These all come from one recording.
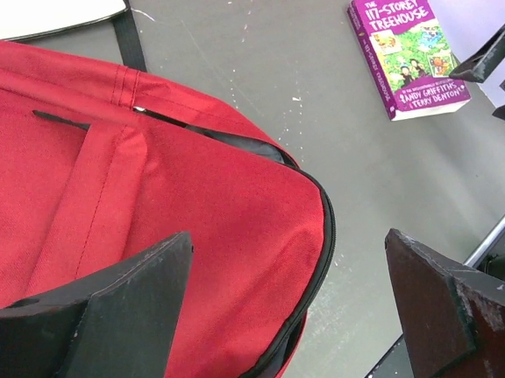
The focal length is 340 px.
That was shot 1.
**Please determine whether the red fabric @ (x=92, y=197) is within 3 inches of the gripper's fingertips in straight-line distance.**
no

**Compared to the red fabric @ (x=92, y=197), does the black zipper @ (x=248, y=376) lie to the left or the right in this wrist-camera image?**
right

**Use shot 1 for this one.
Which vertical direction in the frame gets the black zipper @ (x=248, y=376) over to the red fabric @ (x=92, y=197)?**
up

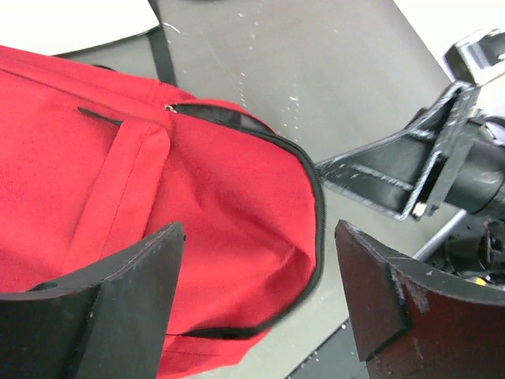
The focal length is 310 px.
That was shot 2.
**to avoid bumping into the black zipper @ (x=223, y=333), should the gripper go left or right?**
right

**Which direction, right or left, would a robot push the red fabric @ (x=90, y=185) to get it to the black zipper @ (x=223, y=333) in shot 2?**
right

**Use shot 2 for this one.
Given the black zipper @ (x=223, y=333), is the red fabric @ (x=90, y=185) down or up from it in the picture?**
up

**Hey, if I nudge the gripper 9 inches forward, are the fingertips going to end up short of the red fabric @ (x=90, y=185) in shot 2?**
no

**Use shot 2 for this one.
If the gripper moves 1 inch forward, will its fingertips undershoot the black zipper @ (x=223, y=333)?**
no

